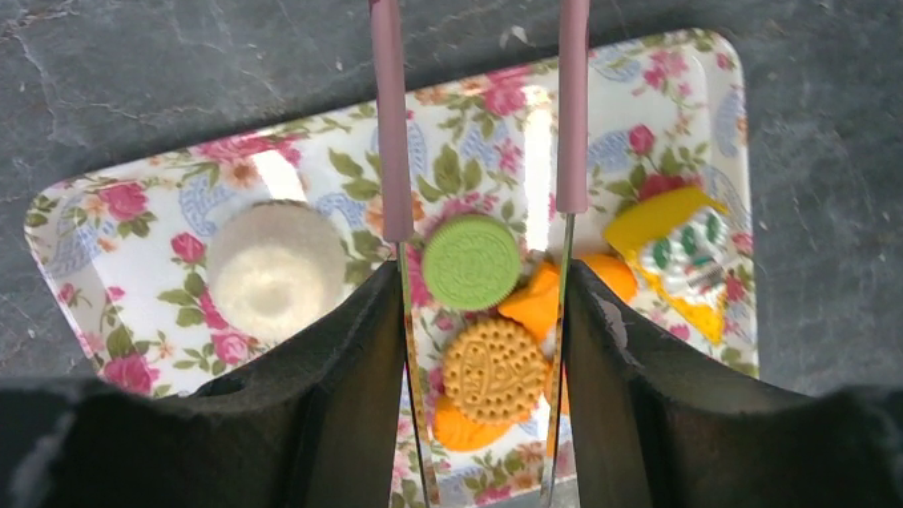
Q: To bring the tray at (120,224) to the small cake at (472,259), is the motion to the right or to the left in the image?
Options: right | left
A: right
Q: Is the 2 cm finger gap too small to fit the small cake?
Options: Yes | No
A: Yes
